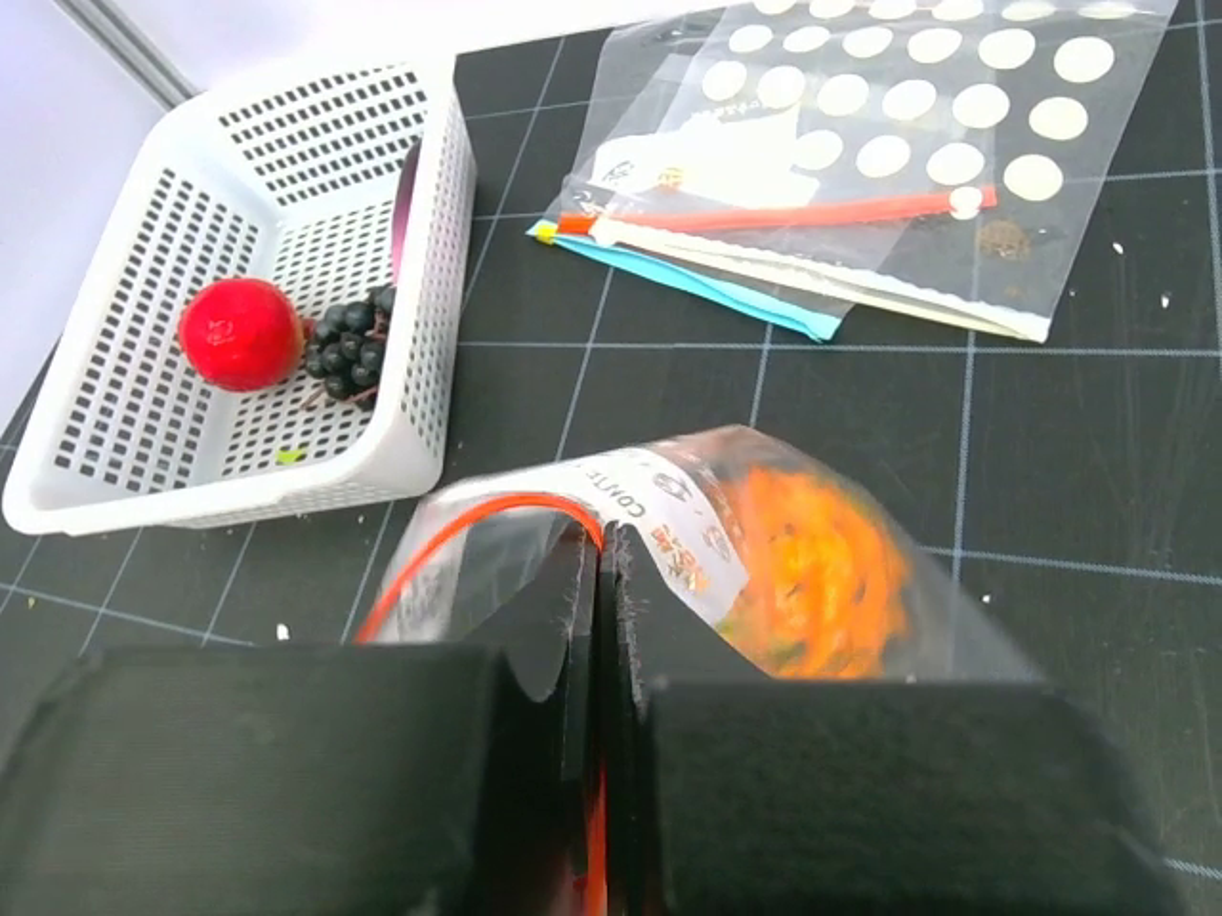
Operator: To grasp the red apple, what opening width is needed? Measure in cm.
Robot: 7.3 cm.
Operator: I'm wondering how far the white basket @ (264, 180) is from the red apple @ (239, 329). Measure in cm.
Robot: 19.0 cm.
